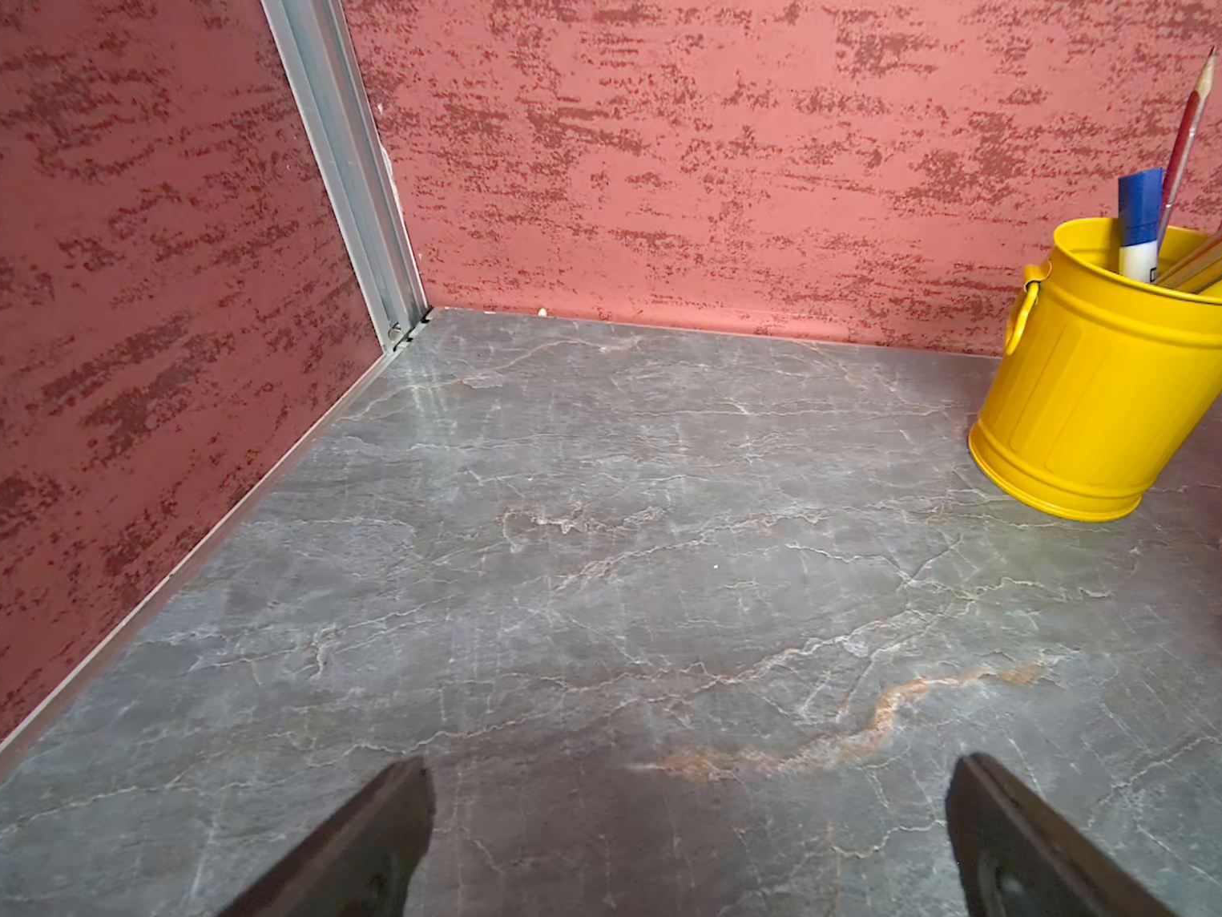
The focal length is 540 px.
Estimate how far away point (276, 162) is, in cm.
34.2
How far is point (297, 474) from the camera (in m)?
0.288
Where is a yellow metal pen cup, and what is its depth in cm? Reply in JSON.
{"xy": [1124, 355], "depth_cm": 23.6}
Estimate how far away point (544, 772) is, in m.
0.189
